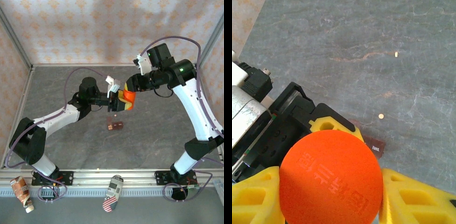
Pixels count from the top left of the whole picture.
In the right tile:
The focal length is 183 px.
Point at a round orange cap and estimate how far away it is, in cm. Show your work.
Location: (331, 180)
Edges: (279, 170), (380, 170)
Apparent span = 380 − 279 = 101 px
Physical span ≈ 4.4 cm
Depth = focal length × physical span / apparent span = 183 × 4.4 / 101 = 8.0 cm
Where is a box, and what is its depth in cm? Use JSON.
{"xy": [373, 145], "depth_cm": 39.5}
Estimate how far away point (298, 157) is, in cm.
8.0
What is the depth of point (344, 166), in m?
0.079
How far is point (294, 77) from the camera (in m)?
0.539
